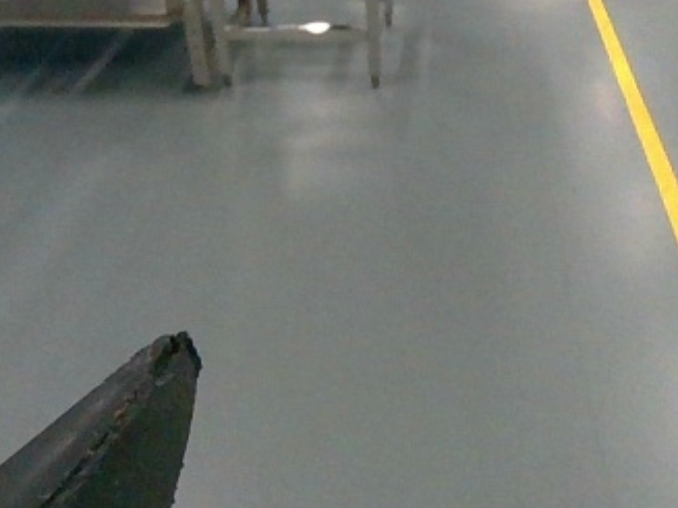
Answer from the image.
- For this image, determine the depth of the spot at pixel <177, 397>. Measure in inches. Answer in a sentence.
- I'd estimate 3.9 inches.
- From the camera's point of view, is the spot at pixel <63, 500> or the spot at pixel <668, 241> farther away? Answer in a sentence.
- The spot at pixel <668, 241> is deeper.
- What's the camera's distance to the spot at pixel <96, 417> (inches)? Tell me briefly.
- 3.4 inches from the camera.
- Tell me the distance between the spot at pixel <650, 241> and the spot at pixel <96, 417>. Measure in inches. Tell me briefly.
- Somewhere around 73.3 inches.
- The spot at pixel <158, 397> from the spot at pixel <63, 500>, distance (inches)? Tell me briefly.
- roughly 0.6 inches
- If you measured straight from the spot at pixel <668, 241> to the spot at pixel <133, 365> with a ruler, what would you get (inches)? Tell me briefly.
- Close to 73.5 inches.
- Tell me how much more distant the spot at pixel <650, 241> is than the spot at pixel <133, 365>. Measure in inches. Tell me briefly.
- Approximately 67.3 inches.
